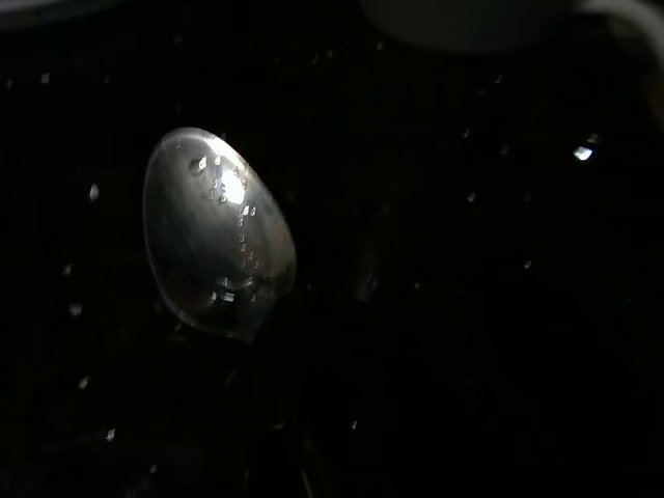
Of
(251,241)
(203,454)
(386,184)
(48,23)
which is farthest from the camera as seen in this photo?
(48,23)

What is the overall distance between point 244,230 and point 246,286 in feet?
0.049

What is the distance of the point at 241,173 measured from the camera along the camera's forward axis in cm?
11.4

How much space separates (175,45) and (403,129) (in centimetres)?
13.4

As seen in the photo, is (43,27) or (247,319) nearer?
(247,319)

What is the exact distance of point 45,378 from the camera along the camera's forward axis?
13.5 centimetres

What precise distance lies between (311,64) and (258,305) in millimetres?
158

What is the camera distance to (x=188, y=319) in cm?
10.8

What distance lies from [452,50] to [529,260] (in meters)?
0.124

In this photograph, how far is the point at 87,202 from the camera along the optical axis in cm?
17.3

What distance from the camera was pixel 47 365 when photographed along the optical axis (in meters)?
0.137

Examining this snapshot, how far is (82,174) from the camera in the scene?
0.593ft

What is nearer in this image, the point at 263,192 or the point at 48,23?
the point at 263,192

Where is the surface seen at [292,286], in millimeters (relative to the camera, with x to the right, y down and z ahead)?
(-9, 9, 102)

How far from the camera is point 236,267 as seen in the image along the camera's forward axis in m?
0.108

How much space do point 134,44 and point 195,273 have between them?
178 millimetres

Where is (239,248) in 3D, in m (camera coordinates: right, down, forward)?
(-0.023, -0.001, 0.109)

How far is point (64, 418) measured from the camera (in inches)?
5.09

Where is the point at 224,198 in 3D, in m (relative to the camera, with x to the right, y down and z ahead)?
(-0.028, -0.014, 0.113)

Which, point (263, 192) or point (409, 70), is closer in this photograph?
point (263, 192)

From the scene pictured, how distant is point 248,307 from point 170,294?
2.4 centimetres

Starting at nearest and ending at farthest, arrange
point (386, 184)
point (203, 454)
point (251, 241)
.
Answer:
point (203, 454) < point (251, 241) < point (386, 184)

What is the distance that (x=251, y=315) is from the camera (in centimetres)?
10.2
